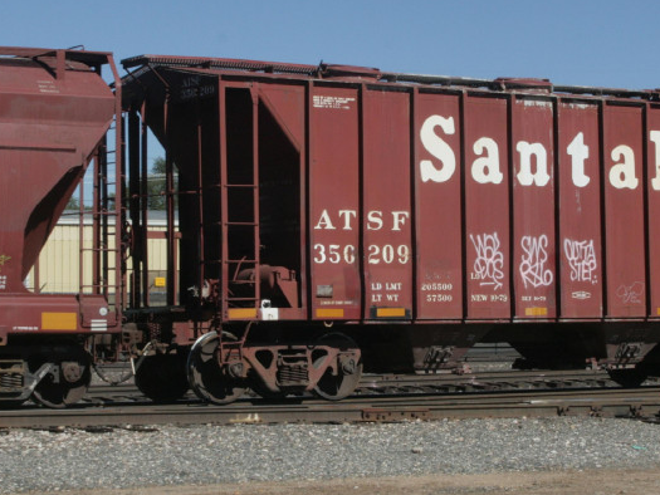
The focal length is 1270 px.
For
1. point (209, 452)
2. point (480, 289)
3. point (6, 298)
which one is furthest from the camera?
point (480, 289)

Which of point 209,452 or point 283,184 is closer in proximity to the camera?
point 209,452

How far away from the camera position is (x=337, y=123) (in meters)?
16.0

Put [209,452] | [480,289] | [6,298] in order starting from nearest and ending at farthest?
[209,452] → [6,298] → [480,289]

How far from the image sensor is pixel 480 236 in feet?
55.0

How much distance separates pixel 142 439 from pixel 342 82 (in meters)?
5.57

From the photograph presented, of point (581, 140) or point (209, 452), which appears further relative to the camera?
point (581, 140)

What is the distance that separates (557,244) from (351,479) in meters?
7.23

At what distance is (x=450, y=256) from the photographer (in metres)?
16.6

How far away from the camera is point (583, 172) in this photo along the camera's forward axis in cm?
1749

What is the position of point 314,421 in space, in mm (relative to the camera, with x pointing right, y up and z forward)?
(-172, -1972, 14450)

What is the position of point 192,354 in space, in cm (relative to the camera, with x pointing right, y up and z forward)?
(-168, -131, 1558)

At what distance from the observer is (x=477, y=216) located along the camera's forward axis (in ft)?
55.0

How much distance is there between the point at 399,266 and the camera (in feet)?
53.3

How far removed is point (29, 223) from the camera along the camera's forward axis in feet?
47.5

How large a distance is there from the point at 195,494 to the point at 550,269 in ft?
27.5

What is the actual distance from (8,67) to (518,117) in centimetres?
670

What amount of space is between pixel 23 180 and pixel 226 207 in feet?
8.23

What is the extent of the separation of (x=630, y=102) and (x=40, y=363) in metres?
8.78

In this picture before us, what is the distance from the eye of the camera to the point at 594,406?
15.5 m

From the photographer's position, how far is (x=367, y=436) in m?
13.5

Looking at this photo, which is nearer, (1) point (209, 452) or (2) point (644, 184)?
(1) point (209, 452)

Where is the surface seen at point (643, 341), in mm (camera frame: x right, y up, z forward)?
(4445, -1330, 18170)
